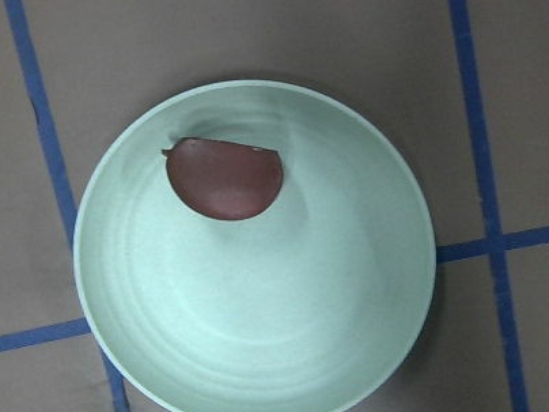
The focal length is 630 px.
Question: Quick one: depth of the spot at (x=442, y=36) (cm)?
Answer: The spot at (x=442, y=36) sits about 34.8 centimetres away.

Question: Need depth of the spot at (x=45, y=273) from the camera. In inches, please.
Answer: It's about 14.9 inches away.

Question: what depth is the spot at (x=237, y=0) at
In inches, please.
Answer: 13.7 inches, roughly.

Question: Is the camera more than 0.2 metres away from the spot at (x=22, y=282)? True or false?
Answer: true

